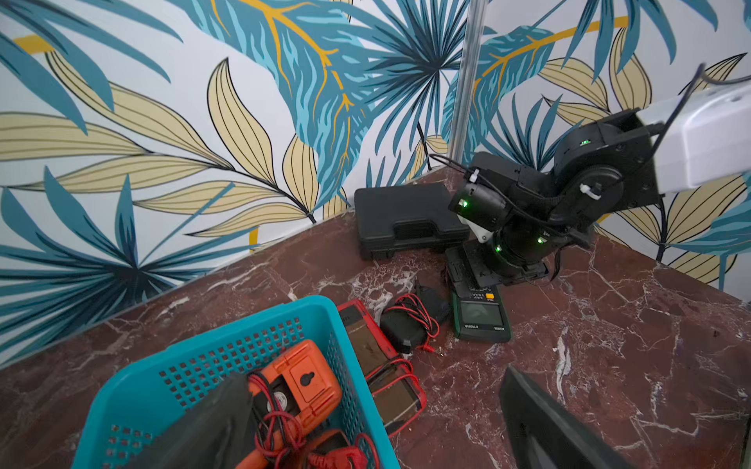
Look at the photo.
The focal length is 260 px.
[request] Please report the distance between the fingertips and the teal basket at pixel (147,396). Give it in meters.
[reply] 0.361 m
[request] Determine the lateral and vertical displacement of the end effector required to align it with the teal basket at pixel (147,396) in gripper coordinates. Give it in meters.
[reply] left 0.264 m, down 0.208 m
